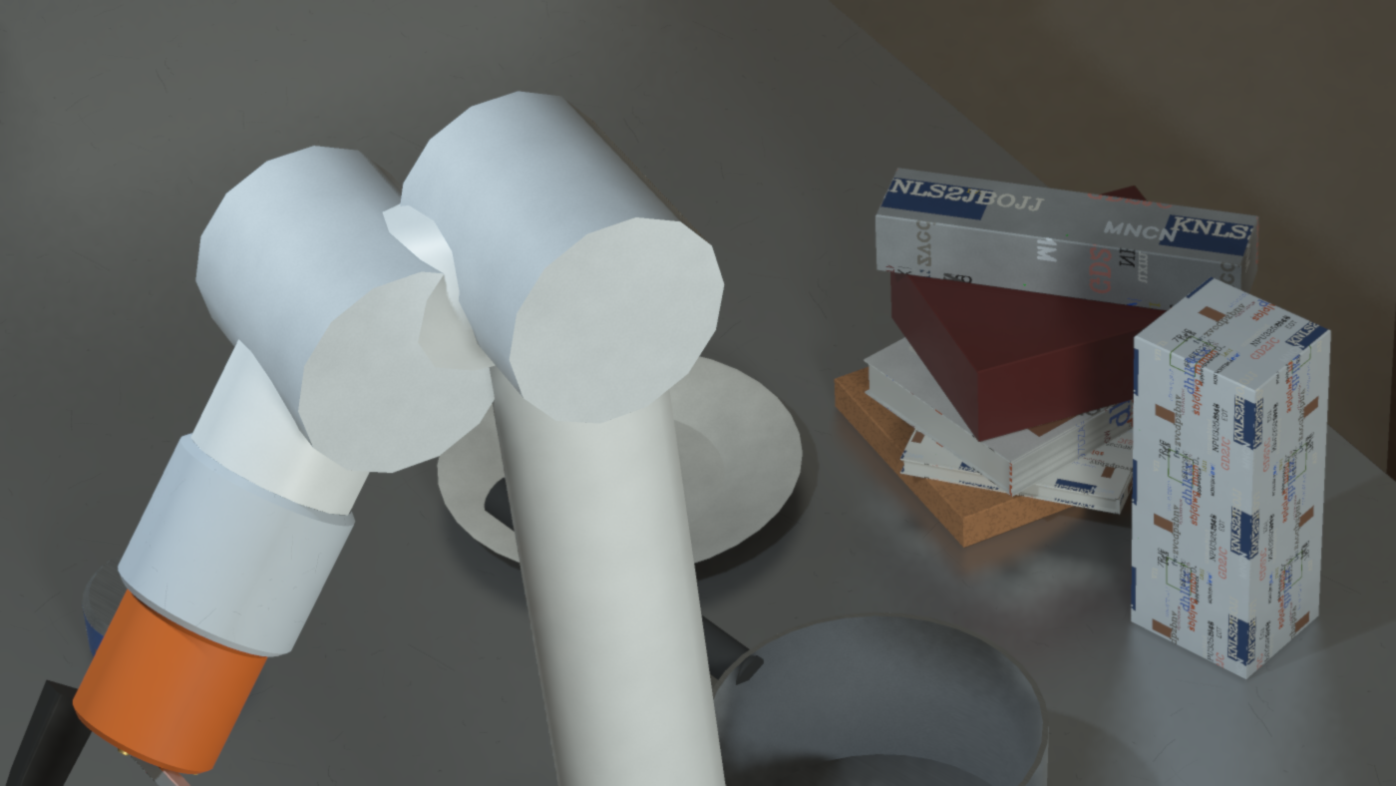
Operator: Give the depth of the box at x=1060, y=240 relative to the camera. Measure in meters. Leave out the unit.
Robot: 2.50
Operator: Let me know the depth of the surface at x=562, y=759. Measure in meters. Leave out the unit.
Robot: 1.85
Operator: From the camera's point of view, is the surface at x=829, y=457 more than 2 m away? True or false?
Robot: True.
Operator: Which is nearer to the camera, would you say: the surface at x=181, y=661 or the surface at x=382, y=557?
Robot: surface at x=181, y=661
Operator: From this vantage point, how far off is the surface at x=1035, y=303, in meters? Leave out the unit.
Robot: 2.52
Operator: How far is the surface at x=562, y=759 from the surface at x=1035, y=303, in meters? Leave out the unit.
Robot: 0.73
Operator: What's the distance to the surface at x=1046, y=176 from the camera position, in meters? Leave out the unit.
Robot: 4.40
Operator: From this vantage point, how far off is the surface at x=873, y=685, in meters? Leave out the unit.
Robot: 2.36
